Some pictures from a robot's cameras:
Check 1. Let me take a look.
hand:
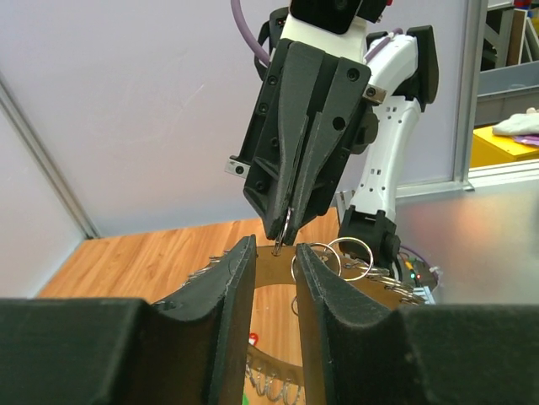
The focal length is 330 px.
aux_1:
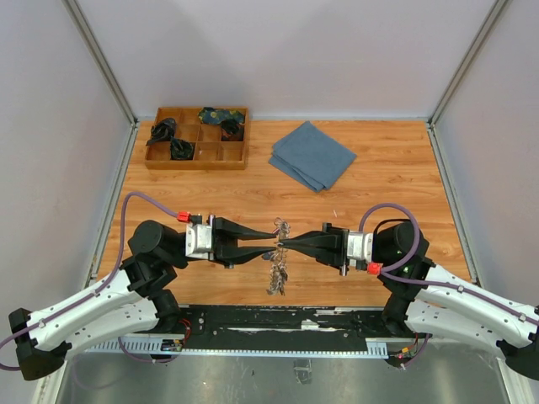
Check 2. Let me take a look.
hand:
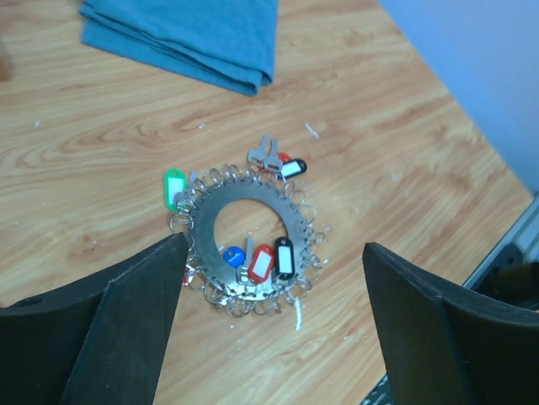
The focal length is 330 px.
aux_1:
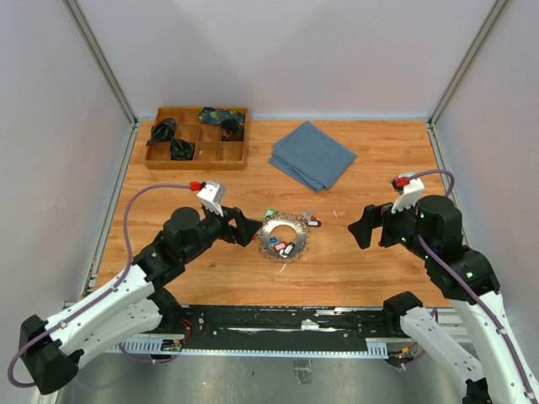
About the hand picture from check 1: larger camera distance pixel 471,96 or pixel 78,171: pixel 78,171
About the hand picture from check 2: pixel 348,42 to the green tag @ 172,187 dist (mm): 435
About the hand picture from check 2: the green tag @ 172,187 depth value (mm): 346
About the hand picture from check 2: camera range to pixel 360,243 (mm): 418
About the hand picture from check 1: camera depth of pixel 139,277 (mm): 735
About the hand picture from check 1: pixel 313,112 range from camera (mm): 192
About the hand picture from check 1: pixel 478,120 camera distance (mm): 1789
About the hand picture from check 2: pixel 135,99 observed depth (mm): 376
